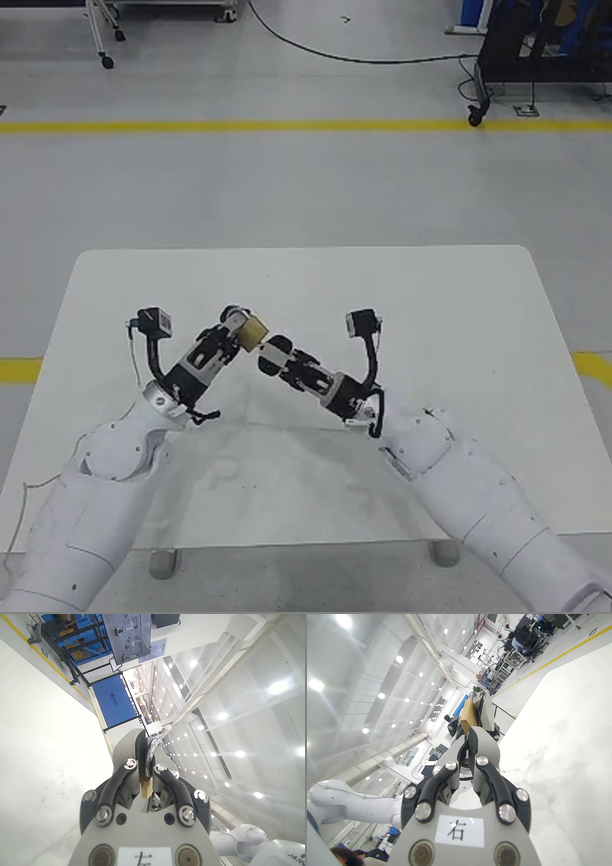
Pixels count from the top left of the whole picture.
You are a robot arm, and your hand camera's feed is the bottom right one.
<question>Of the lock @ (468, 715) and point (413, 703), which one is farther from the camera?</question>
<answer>point (413, 703)</answer>
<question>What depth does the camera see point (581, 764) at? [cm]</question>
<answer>17.8 centimetres</answer>
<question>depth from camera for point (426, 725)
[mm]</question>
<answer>6246 millimetres</answer>
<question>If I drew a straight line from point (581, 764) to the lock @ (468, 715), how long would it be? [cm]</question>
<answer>20.8 centimetres</answer>
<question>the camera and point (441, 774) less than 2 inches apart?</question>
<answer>no</answer>
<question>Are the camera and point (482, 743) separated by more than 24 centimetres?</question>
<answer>no</answer>
